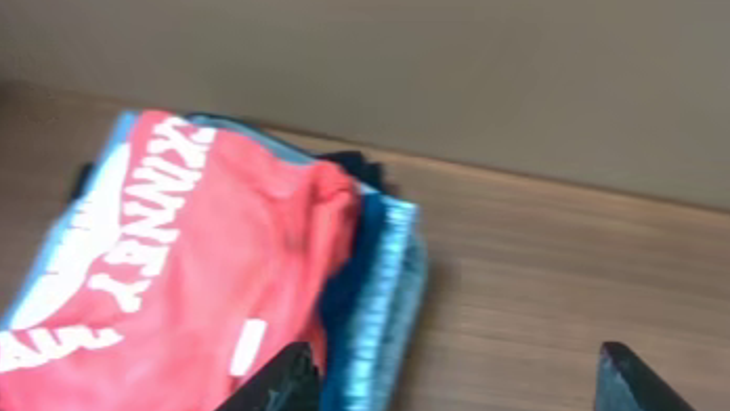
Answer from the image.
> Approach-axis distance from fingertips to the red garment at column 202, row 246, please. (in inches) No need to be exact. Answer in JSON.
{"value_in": 12}
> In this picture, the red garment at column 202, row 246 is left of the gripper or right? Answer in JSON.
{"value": "left"}
